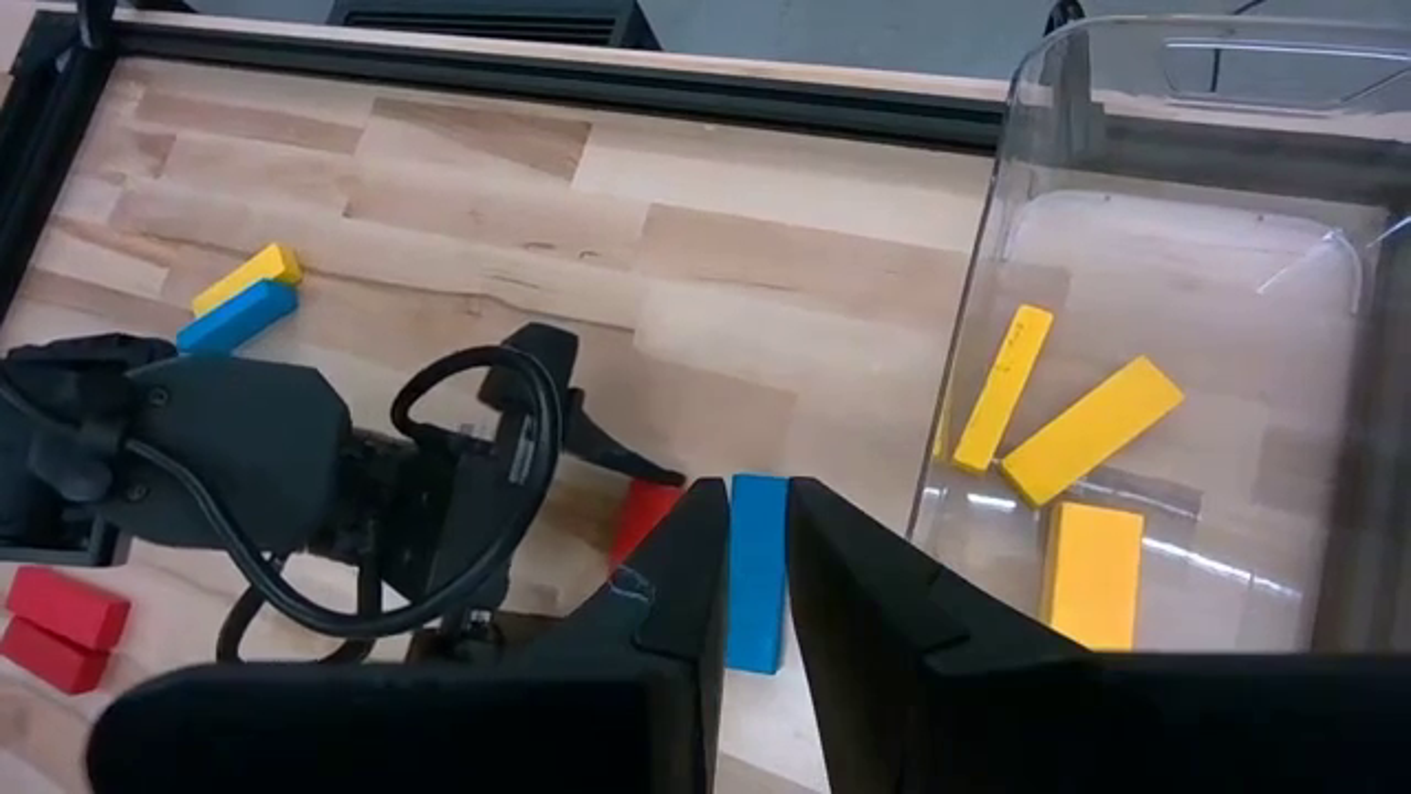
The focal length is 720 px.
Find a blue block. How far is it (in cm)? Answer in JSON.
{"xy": [757, 488], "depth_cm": 34.4}
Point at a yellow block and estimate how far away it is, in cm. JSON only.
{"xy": [1118, 409], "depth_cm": 30.4}
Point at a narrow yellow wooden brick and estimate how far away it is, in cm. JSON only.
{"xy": [1030, 323], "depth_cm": 31.3}
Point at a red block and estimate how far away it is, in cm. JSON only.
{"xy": [71, 607], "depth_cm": 45.2}
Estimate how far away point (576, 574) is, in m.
0.38
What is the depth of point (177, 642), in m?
0.44
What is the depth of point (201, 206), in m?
0.52
